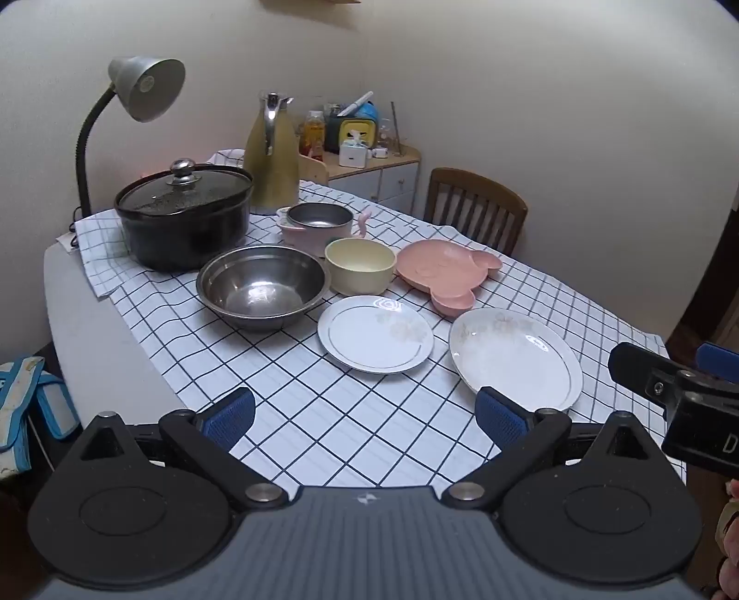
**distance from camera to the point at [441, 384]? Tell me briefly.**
The camera is 412 millimetres from the point at [441, 384].

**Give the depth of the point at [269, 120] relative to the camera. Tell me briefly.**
Looks like 608 millimetres.

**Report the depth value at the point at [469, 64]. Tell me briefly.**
Its depth is about 1035 millimetres.

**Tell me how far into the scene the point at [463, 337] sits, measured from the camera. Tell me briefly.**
Looks like 462 millimetres.

